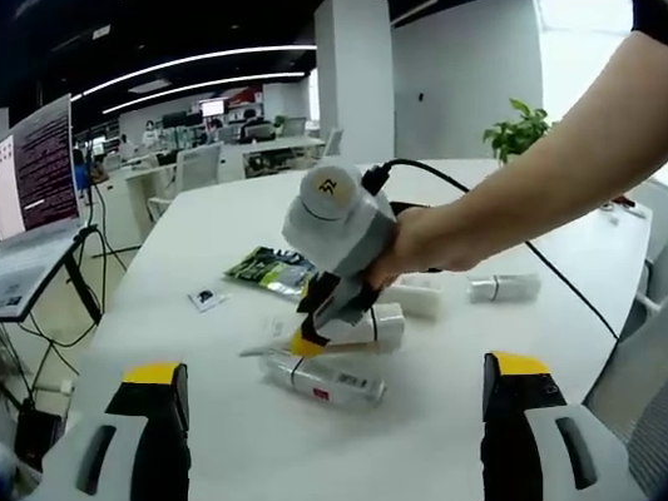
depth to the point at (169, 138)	448.7 cm.
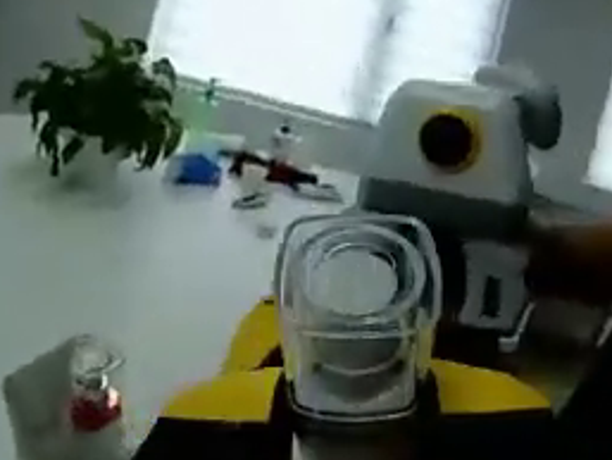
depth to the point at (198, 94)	246.7 cm.
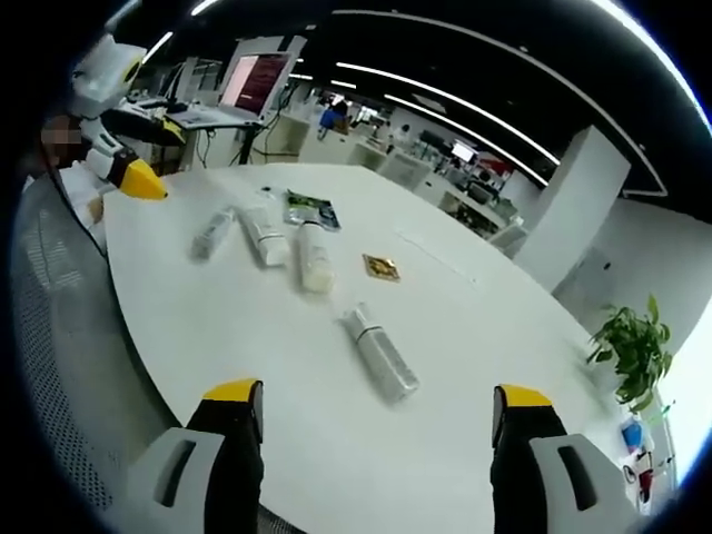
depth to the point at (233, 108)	55.5 cm.
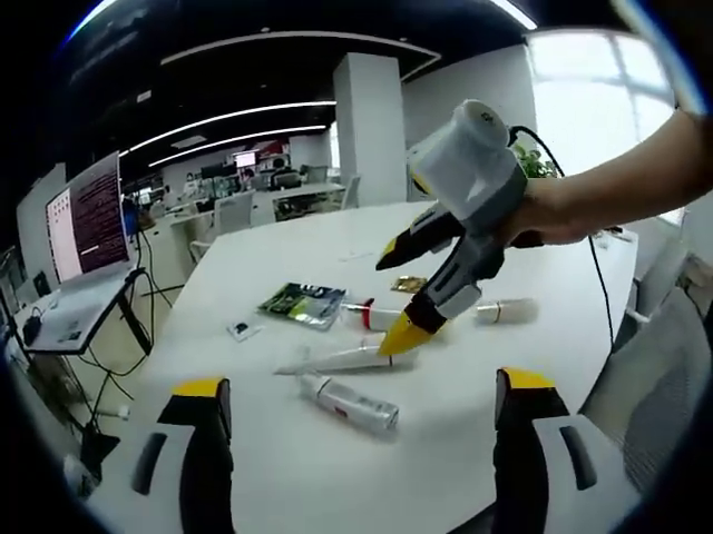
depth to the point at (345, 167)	311.2 cm.
